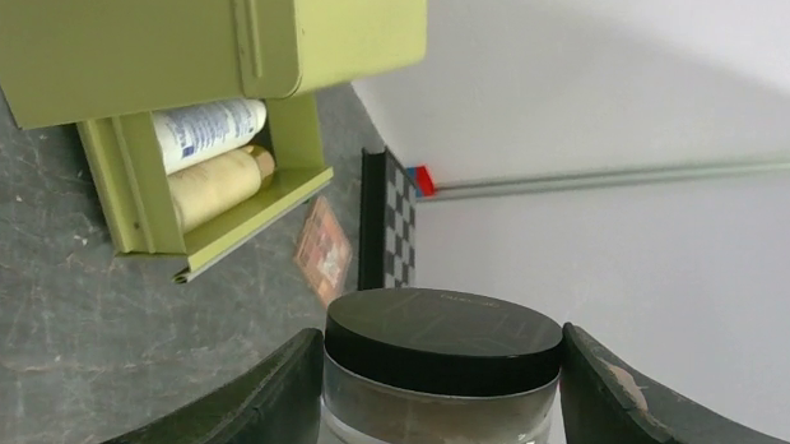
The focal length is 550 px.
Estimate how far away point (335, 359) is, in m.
0.127
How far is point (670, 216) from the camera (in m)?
0.983
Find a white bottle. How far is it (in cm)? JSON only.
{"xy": [201, 130], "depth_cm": 37.6}
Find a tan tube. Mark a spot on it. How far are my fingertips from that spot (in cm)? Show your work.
Where the fingertips would meet: pixel (440, 341), depth: about 14.9 cm
Tan tube: pixel (215, 184), depth: about 40.2 cm
Ahead = object depth - fingertip depth = 40.2 - 14.9 = 25.3 cm
Right of the fingertips: about -16.8 cm
Down from the fingertips: about -8.3 cm
Distance = sqrt(ahead^2 + right^2 + down^2) = sqrt(25.3^2 + (-16.8)^2 + (-8.3)^2) = 31.5 cm
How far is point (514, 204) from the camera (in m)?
1.060
